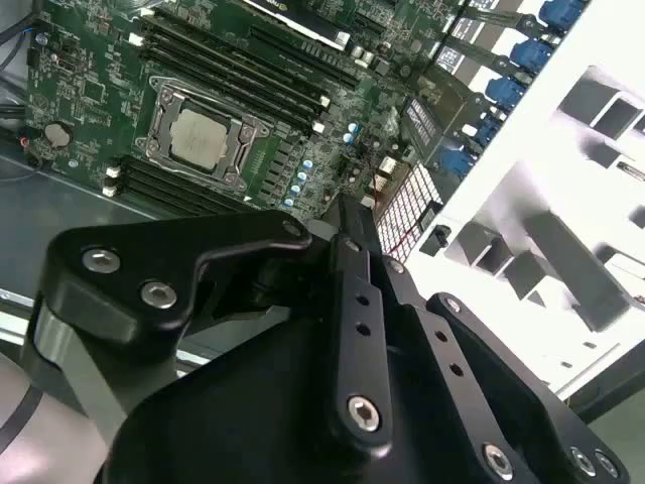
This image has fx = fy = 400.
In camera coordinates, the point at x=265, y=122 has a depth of 33.1 cm.
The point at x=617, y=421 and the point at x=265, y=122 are 218.2 cm apart.
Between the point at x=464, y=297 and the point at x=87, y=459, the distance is 42.4 cm.
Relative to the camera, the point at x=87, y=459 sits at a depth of 39.0 cm.
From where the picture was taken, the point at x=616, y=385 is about 174.1 cm away.
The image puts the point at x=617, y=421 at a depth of 176.3 cm.
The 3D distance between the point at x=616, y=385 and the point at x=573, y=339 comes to 169.4 cm.
